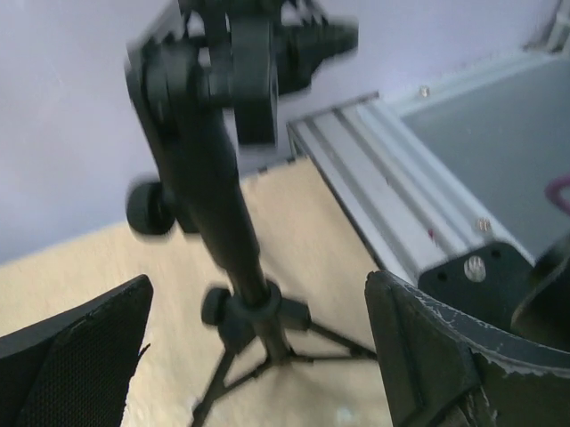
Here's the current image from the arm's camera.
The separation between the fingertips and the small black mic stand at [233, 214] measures 1.4 inches.
